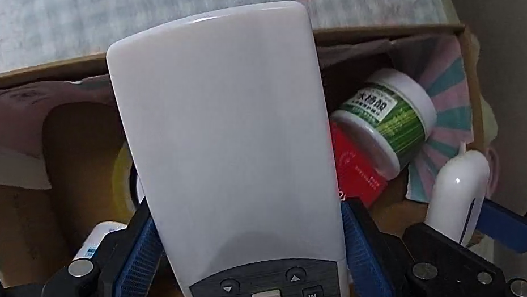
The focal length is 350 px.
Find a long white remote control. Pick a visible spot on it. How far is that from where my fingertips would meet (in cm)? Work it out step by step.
Where the fingertips would meet: at (254, 204), depth ≈ 13.1 cm
Long white remote control: at (218, 95), depth ≈ 8.7 cm
Forward = object depth - fingertip depth = 8.7 - 13.1 = -4.4 cm
Right of the fingertips ≈ -0.9 cm
Down from the fingertips ≈ -3.9 cm
Total distance = sqrt(forward^2 + right^2 + down^2) = sqrt((-4.4)^2 + (-0.9)^2 + (-3.9)^2) = 5.9 cm
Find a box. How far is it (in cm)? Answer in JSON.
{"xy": [35, 231], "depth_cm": 17.6}
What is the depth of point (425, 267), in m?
0.07
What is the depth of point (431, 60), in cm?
24.6
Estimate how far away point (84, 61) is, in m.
0.14
